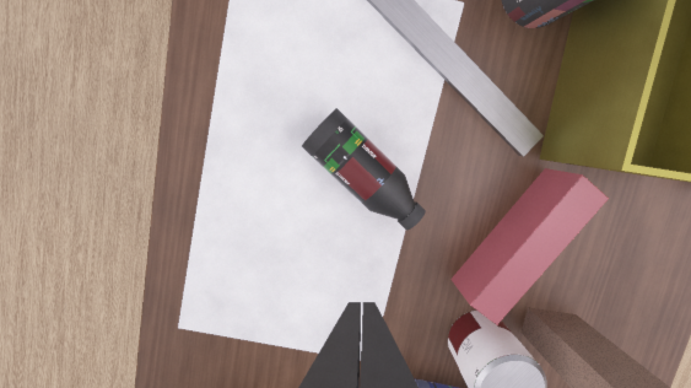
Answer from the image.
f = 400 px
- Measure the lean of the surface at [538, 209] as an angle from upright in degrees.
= 0
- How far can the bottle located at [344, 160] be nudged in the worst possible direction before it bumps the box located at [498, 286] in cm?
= 8.7
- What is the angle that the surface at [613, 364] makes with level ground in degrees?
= 90
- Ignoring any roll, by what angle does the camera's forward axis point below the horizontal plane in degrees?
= 82
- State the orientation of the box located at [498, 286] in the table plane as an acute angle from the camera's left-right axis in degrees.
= 52
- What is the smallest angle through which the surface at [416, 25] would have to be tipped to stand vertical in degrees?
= 90
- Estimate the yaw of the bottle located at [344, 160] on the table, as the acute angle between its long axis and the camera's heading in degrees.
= 44
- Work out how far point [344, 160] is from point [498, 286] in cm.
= 20.1
